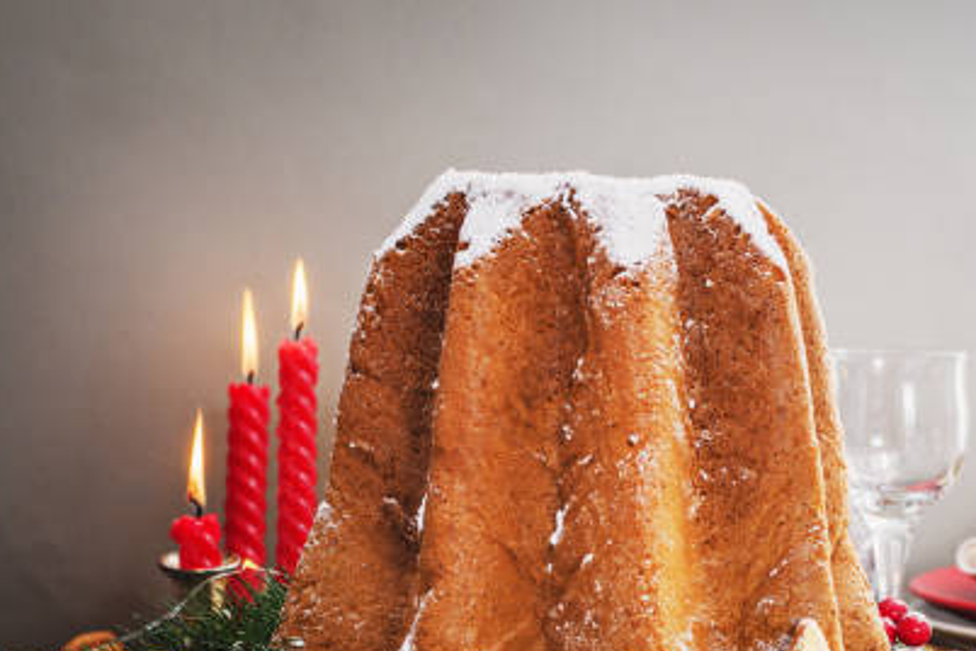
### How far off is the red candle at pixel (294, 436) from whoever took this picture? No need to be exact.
0.88 m

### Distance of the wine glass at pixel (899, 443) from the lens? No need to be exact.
0.84 m

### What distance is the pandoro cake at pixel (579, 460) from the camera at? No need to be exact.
0.61 m

